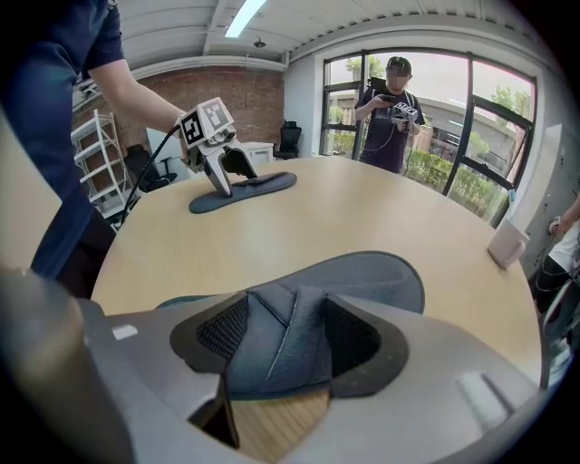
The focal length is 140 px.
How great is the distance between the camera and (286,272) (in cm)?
14.1

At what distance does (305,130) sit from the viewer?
2.543 metres

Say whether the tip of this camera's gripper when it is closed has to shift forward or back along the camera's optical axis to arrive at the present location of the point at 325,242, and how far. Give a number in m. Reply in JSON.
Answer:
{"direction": "forward", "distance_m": 0.072}

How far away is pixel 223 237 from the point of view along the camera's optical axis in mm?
182

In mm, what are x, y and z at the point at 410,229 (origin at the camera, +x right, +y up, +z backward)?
(221, -6, -199)

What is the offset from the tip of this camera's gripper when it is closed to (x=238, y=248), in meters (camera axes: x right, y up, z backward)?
(-0.057, 0.024, -0.061)

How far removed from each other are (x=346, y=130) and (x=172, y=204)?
113.51 inches

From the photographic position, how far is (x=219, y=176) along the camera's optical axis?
0.809 feet

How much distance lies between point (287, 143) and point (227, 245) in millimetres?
3143

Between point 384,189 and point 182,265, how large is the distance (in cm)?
48.6

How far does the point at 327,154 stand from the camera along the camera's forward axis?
2.750 meters

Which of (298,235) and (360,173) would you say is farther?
(360,173)

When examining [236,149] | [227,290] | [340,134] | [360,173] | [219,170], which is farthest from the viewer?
[340,134]

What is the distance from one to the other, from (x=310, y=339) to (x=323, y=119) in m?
3.304

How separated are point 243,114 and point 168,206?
10.602 feet

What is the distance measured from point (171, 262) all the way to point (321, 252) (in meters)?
0.195

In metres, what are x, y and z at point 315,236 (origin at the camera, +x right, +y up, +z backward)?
(0.038, -0.014, -0.188)

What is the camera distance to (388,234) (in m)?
0.191

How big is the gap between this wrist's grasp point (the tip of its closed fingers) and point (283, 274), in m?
0.033

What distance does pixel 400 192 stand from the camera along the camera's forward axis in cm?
33.7

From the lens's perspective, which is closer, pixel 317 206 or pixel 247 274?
pixel 247 274

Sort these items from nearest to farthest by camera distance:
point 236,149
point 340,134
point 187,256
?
point 187,256
point 236,149
point 340,134

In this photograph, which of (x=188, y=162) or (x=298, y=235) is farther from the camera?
(x=188, y=162)

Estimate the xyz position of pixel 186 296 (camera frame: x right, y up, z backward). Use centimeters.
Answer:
(-10.7, -7.3, -11.2)

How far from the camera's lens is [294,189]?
0.315 m

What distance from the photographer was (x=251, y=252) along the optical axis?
0.536 feet

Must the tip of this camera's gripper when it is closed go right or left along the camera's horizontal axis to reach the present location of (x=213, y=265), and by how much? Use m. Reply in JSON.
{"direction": "left", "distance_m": 0.082}
